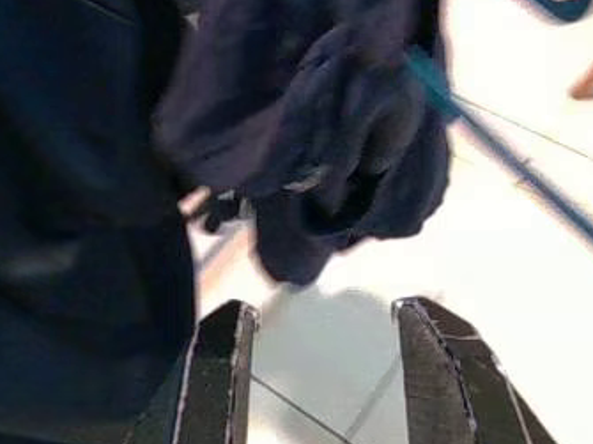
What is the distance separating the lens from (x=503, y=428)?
0.255 feet

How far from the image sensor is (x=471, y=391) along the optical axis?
0.269 ft

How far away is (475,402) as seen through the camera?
0.080 m

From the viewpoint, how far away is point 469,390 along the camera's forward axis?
0.270ft

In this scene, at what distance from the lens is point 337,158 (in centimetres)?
40.7

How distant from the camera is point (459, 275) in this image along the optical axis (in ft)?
3.333

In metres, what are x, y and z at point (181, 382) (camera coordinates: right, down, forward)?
(-0.014, 0.019, 0.083)

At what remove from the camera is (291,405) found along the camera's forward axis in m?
0.952

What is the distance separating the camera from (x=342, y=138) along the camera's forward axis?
394mm

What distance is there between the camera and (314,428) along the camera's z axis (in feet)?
3.072
